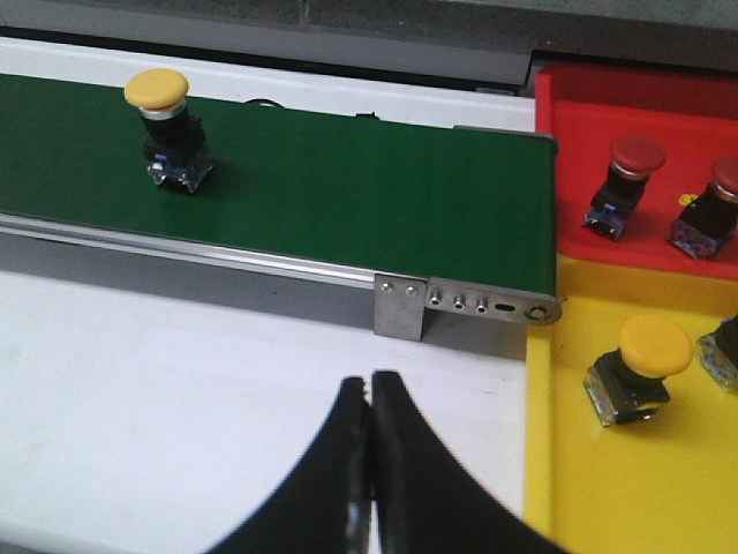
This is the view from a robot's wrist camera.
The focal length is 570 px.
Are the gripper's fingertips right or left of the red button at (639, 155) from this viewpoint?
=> Left
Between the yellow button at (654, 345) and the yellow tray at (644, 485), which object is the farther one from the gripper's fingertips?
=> The yellow tray
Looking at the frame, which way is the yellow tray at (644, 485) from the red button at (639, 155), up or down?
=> Down
